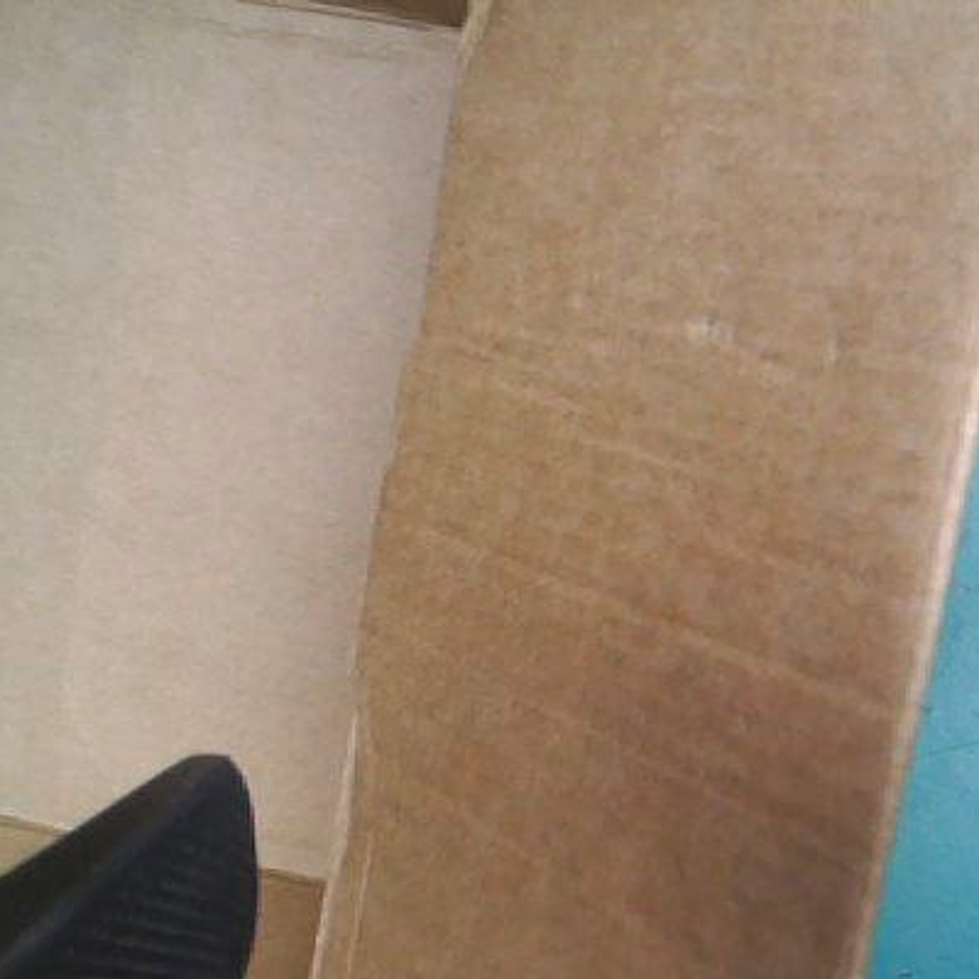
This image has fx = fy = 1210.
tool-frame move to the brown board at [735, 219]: 7mm right; 58mm up; 39mm forward.
